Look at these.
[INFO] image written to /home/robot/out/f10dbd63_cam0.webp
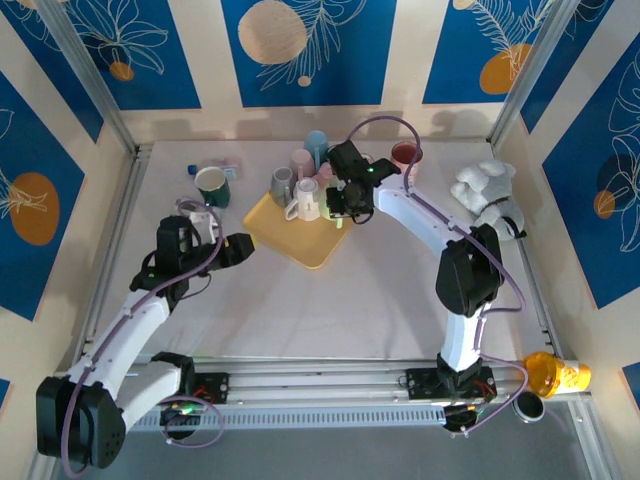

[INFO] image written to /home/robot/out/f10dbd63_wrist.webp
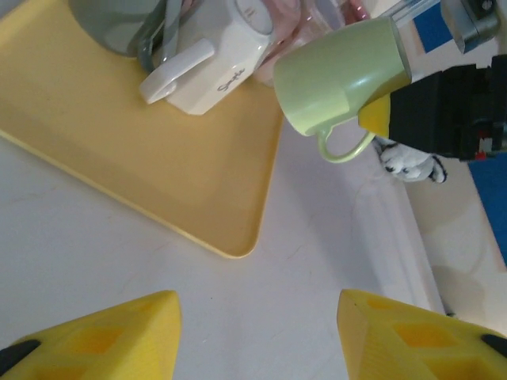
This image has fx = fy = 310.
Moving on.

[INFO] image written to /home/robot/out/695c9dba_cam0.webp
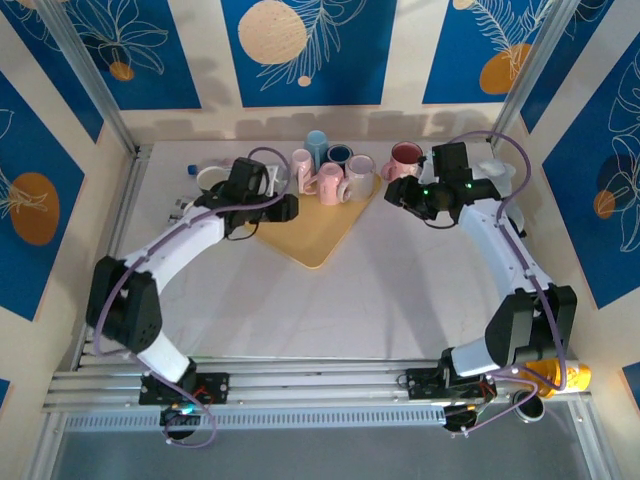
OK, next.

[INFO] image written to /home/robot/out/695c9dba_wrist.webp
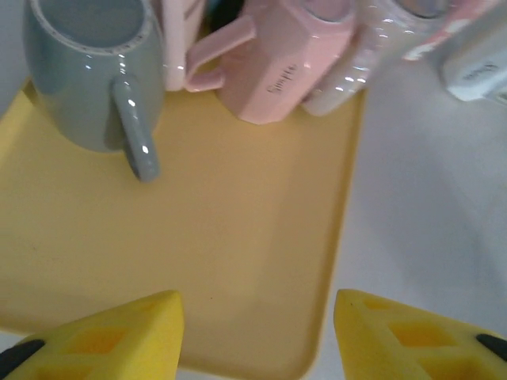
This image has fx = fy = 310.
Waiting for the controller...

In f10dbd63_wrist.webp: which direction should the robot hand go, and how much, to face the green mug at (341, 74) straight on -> Depth aside, aligning with the green mug at (341, 74) needs a move of 6.7 centimetres to the right and 4.7 centimetres up.
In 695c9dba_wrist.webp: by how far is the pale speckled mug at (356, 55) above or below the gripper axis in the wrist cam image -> In the gripper's own frame, the pale speckled mug at (356, 55)'s up/down displacement from the approach line is 6.2 centimetres up.
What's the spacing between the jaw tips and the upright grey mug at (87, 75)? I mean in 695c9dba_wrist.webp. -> Distance from the fingertips to the upright grey mug at (87, 75): 13.9 centimetres.
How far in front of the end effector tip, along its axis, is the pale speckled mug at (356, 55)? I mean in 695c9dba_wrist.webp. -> The remaining forward travel before the fingers are even with the pale speckled mug at (356, 55) is 16.9 centimetres.
